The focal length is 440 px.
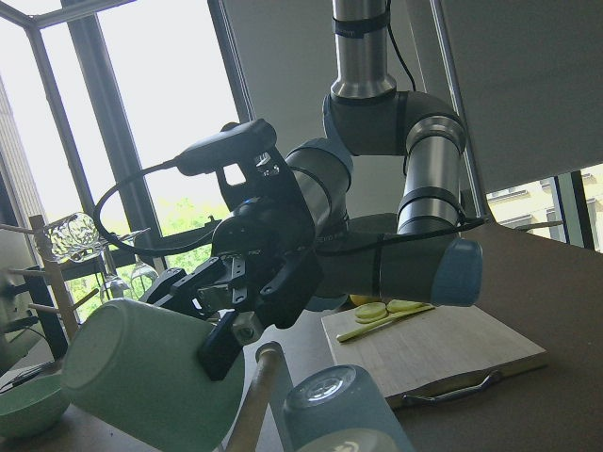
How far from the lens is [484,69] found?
252.2cm

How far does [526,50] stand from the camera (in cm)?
249.8

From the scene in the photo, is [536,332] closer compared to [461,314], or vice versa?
[536,332]

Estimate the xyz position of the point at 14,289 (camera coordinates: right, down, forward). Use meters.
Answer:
(-0.716, 0.152, 1.089)

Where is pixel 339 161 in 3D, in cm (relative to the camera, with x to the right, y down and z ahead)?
(3.7, -6.7, 43.5)

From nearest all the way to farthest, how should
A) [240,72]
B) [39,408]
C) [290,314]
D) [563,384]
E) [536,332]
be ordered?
1. [290,314]
2. [563,384]
3. [536,332]
4. [39,408]
5. [240,72]

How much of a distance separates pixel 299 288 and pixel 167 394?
0.09m

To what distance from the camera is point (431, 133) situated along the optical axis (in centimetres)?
63.9

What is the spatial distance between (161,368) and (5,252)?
3.593 ft

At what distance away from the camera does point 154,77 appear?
2.74m

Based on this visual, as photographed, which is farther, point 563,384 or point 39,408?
point 39,408

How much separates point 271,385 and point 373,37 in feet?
1.83

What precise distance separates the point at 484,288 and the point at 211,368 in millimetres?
676

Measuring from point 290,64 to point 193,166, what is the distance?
229.1 cm

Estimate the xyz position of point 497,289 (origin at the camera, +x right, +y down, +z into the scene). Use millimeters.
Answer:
(344, 108, 774)

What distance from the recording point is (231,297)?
26.7cm

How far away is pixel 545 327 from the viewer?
1.952ft

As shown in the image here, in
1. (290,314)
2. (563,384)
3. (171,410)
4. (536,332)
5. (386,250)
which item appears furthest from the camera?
(536,332)

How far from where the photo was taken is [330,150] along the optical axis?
1.437ft

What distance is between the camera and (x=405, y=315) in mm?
709

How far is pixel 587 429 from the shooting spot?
1.273ft

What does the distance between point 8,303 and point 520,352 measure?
109.5 cm

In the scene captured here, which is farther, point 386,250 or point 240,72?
point 240,72
